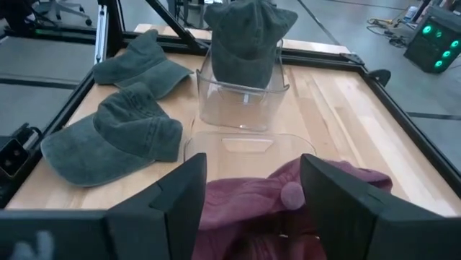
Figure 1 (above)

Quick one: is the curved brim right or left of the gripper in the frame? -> left
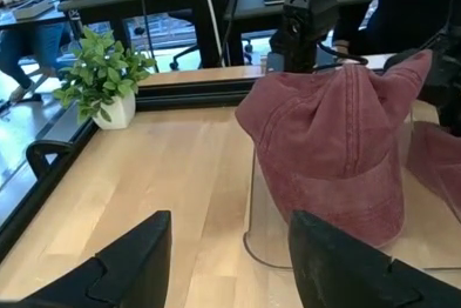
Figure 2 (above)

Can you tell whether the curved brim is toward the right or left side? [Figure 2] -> right
